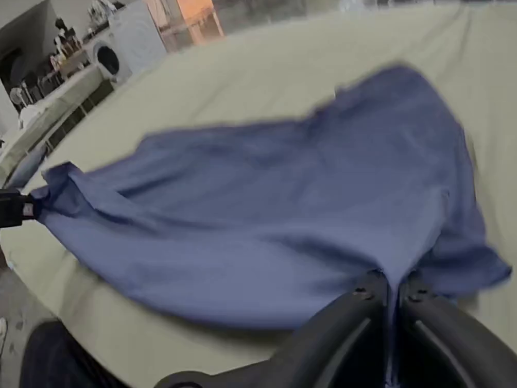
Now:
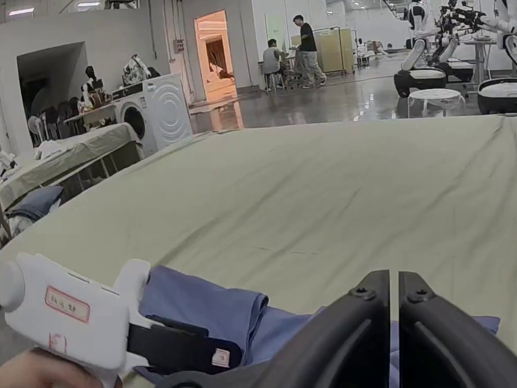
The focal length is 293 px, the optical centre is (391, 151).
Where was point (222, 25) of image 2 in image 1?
out of view
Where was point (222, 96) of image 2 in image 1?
[199, 9]
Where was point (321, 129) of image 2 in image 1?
[275, 31]
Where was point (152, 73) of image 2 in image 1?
[118, 7]
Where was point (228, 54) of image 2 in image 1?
out of view
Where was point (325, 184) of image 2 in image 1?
[260, 88]
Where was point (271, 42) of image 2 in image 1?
out of view
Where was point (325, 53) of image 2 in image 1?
out of view
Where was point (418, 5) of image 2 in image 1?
out of view
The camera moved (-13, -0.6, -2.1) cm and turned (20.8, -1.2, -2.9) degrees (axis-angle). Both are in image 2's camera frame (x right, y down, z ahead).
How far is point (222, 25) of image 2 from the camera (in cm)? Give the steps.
Same point in image 1: out of view, so can't triangulate
Depth ≈ 662.0 cm
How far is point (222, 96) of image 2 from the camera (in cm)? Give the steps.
Same point in image 1: (199, 9)
Lens distortion: too large to triangulate
Depth ≈ 701.7 cm
